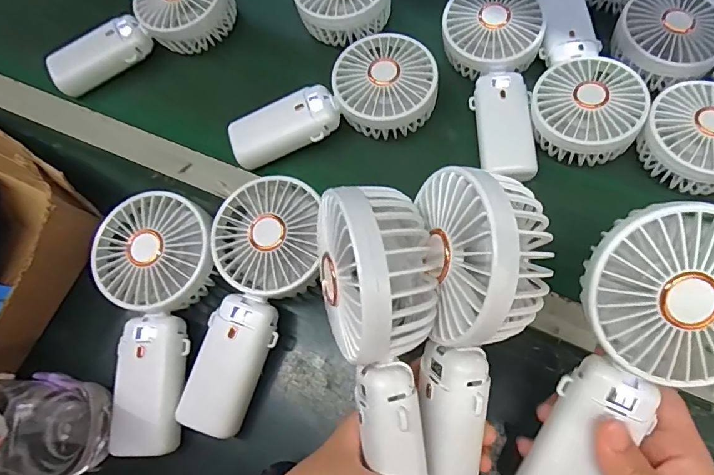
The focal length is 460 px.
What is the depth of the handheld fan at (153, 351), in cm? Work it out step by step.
Endpoints: (151, 190), (151, 456)
Real size: about 19.7 cm
Size in pixels = 456 - 190 = 266 px
Distance = focal length * real size / size in pixels = 460 * 19.7 / 266 = 34.1 cm
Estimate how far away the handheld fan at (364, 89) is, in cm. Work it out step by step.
Endpoints: (228, 126), (438, 78)
Real size: about 18.6 cm
Size in pixels = sqrt((438 - 228)^2 + (126 - 78)^2) = 215 px
Distance = focal length * real size / size in pixels = 460 * 18.6 / 215 = 39.8 cm
